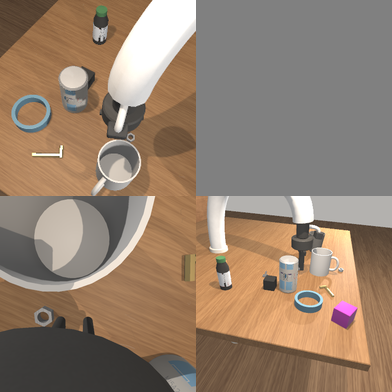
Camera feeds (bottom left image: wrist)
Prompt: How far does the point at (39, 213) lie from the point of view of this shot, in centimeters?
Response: ~13.0 cm

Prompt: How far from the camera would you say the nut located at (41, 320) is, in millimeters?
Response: ~151 mm

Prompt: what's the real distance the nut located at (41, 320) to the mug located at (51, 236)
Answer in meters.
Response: ~0.095 m

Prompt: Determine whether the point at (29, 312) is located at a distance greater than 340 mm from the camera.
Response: No

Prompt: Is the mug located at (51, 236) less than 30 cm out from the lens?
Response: Yes

